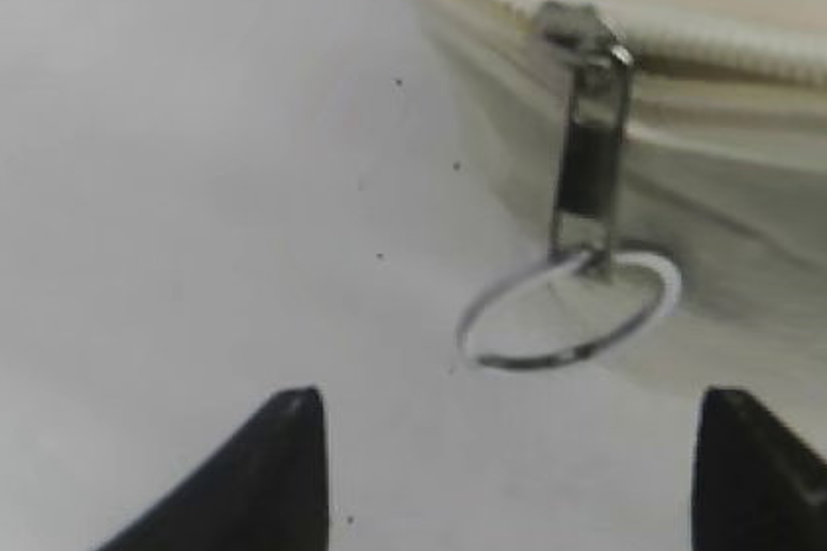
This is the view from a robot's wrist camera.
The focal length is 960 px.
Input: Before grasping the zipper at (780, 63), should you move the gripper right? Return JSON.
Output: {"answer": true}
